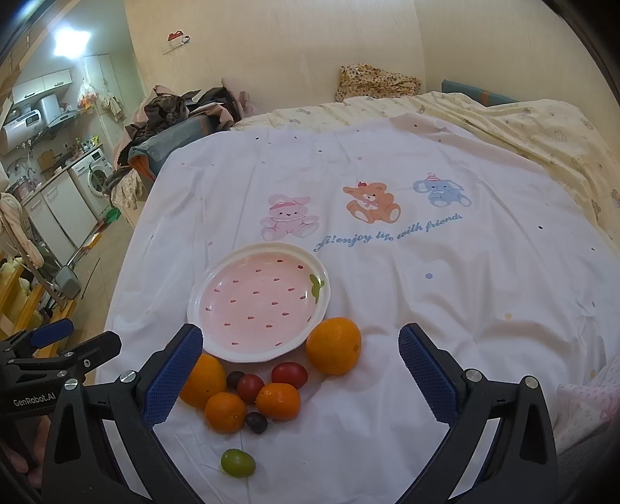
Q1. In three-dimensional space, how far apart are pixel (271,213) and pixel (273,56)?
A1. 1.399 meters

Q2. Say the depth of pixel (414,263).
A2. 0.313 meters

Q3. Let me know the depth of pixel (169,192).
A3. 0.514 meters

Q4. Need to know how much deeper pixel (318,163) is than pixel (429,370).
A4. 0.515 meters

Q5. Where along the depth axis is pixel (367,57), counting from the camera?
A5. 1.143 meters

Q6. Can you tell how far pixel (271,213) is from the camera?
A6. 0.472 meters

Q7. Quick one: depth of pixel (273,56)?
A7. 1.138 meters

